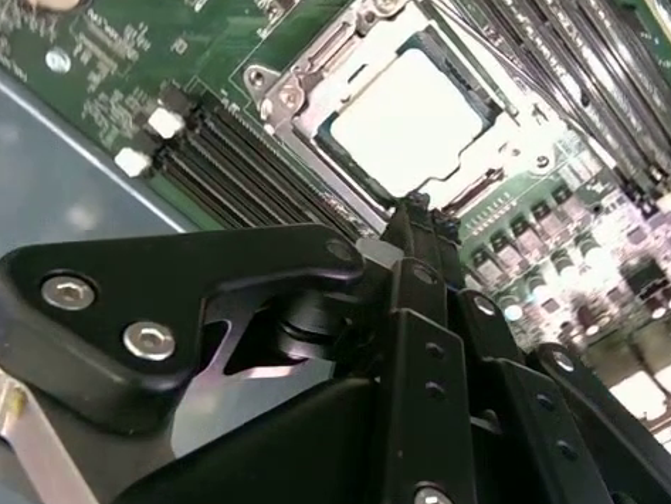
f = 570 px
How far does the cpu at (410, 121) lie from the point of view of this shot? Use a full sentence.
From the lens, the cpu at (410, 121) is about 0.198 meters away.
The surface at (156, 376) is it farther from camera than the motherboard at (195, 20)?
nope
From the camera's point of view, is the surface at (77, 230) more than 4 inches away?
yep
